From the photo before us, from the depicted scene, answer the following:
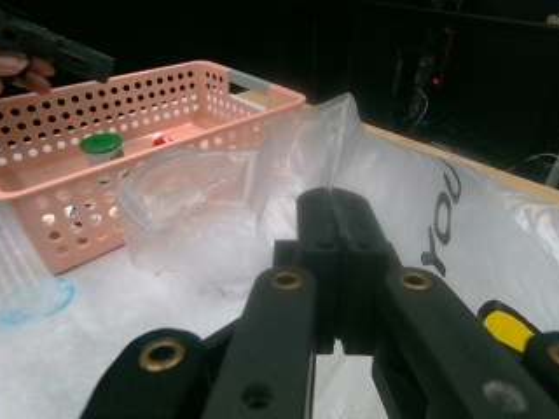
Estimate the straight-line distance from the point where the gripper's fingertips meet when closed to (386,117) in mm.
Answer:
1692

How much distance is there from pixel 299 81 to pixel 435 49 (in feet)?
2.48

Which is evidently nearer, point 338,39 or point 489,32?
point 489,32

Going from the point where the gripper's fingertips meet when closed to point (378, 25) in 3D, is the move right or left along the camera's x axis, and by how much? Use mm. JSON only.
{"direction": "right", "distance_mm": 375}

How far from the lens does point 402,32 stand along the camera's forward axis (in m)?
1.56

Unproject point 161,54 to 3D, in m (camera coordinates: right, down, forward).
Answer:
(-0.375, -0.496, 1.232)

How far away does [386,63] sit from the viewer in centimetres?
155.1

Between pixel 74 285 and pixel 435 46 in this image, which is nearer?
pixel 74 285

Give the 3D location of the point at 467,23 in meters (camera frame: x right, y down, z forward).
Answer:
(0.477, -0.473, 0.934)

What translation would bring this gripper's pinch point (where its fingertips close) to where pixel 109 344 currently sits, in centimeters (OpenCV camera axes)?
(-12.5, 8.2, 14.2)

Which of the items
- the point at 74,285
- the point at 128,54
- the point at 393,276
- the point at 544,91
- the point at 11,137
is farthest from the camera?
the point at 544,91

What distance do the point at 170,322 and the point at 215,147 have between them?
0.16 m

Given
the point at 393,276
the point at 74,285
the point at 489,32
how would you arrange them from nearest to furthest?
the point at 393,276, the point at 74,285, the point at 489,32

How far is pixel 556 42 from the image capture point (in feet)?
2.71

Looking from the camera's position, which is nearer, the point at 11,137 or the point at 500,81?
the point at 11,137

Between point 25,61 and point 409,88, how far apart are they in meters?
1.74

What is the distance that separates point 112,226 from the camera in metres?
0.32

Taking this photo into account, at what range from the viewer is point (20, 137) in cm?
41.9

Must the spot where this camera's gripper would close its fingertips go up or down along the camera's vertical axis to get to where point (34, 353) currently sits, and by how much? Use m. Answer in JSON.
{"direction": "down", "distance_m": 0.086}

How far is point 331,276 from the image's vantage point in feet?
0.26

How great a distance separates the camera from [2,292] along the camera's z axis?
293 millimetres

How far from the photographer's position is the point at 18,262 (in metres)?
0.32

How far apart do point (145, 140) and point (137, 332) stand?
0.31 metres

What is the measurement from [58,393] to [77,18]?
1.08 meters

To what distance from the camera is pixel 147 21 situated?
3.806 ft

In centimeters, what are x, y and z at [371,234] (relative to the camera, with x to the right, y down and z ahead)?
(2.1, 0.6, 8.4)

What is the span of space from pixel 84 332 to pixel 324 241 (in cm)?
23.9
